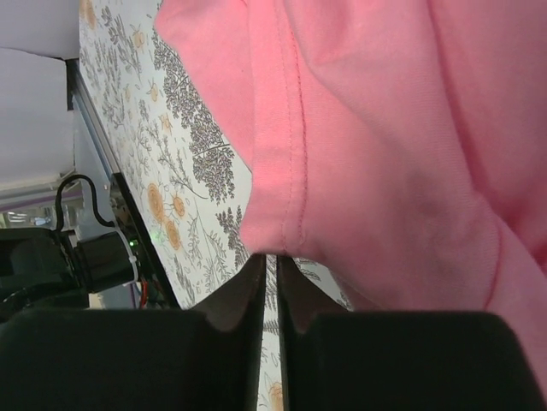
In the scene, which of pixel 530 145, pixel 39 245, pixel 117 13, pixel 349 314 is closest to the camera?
pixel 349 314

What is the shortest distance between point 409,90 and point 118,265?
1.185ft

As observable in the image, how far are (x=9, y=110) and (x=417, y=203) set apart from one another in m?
0.598

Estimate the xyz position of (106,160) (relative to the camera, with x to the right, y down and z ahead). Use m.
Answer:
(-0.222, -0.065, 0.442)

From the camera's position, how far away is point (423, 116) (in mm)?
86

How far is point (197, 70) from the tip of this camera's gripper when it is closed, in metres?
0.103

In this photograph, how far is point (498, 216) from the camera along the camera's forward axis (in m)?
0.087

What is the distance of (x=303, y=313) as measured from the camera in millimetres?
76

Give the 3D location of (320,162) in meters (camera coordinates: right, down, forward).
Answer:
(0.016, -0.017, 0.119)

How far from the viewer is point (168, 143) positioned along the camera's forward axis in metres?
0.269

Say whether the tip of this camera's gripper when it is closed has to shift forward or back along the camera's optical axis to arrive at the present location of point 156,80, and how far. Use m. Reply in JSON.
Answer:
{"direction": "forward", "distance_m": 0.112}

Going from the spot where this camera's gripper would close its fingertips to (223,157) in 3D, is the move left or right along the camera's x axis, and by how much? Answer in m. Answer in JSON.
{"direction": "left", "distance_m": 0.030}

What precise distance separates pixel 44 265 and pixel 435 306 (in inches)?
13.63

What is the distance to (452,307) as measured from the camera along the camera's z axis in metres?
0.086

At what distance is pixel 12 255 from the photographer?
305mm

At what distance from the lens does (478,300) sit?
3.20 inches

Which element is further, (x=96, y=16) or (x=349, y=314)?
(x=96, y=16)

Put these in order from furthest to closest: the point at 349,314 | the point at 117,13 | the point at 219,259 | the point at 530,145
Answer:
the point at 117,13
the point at 219,259
the point at 530,145
the point at 349,314

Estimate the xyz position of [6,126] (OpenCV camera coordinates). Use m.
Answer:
(-0.408, -0.126, 0.506)

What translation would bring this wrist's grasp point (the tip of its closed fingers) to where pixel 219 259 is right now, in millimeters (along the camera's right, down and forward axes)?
(-38, 17, 96)

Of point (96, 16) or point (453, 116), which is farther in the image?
point (96, 16)

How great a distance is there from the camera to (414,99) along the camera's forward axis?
8.7 centimetres

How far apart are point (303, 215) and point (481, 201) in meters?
0.058

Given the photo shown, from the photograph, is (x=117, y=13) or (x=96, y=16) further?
(x=96, y=16)

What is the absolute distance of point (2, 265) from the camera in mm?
293

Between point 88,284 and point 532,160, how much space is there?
15.13 inches
